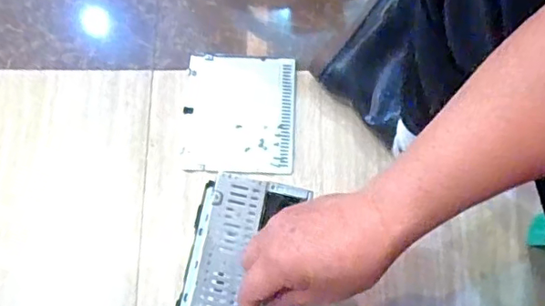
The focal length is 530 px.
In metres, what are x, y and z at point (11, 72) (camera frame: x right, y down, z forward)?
(-0.380, -0.117, 0.776)

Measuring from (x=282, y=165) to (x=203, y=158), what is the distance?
0.370 ft

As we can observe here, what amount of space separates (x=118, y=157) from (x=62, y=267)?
16.8cm

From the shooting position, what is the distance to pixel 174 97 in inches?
30.73

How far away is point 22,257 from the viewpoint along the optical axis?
0.731 metres

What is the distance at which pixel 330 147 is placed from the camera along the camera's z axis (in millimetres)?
771

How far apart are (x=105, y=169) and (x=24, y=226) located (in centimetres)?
13.3

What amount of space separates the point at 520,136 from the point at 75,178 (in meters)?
0.621

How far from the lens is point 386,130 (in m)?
0.730

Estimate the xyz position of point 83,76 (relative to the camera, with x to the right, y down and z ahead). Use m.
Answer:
(-0.280, -0.113, 0.789)

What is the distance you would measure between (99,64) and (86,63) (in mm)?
21

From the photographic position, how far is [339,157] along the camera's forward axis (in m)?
0.768

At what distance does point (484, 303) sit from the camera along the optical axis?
0.708 meters

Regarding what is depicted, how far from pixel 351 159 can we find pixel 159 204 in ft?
0.919

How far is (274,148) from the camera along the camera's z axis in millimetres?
763

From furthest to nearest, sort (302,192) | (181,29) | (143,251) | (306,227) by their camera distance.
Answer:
(181,29), (143,251), (302,192), (306,227)

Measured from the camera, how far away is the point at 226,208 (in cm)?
53.9

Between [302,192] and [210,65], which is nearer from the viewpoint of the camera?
[302,192]

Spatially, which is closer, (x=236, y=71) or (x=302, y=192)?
(x=302, y=192)

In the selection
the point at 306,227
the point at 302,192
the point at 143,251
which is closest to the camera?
the point at 306,227

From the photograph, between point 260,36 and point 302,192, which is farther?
point 260,36

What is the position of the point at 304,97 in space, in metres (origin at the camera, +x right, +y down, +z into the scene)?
(0.048, -0.081, 0.786)

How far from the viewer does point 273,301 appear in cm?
39.0
